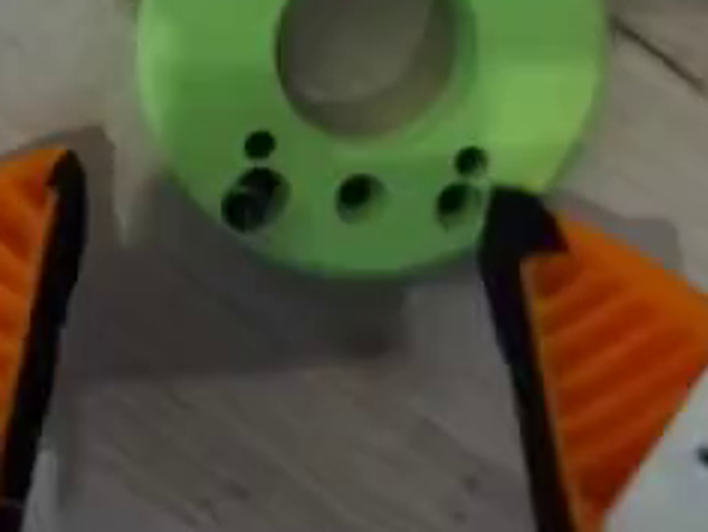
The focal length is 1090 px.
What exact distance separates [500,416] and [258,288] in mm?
59

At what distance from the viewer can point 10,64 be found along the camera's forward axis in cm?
20.9

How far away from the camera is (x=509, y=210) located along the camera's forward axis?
18.7cm

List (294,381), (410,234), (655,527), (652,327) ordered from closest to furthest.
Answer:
1. (655,527)
2. (652,327)
3. (410,234)
4. (294,381)

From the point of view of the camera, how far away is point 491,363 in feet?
0.78

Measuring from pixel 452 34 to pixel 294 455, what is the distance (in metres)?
0.09

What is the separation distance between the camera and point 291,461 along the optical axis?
0.24m

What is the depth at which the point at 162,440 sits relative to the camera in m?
0.23

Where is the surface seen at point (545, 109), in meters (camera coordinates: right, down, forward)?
(0.036, -0.030, 0.207)

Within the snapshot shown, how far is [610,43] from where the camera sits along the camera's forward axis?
0.737 ft

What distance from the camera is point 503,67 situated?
0.20 metres

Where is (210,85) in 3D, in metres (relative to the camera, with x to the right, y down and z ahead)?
(-0.026, -0.033, 0.197)

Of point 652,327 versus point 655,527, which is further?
point 652,327

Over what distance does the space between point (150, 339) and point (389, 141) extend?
0.214 feet

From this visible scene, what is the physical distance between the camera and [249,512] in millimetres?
238

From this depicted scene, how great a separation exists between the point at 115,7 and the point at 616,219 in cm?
11.2

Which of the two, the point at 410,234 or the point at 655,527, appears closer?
the point at 655,527
